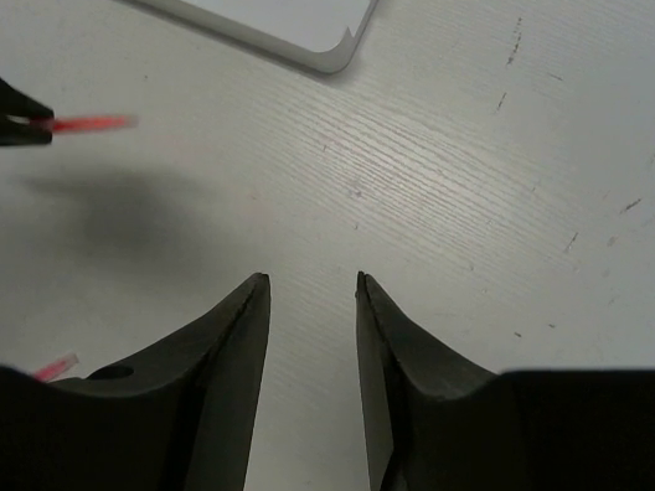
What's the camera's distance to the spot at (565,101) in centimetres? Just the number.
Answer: 31.6
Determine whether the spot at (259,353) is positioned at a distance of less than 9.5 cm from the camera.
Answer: no
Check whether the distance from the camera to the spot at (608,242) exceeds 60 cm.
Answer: no
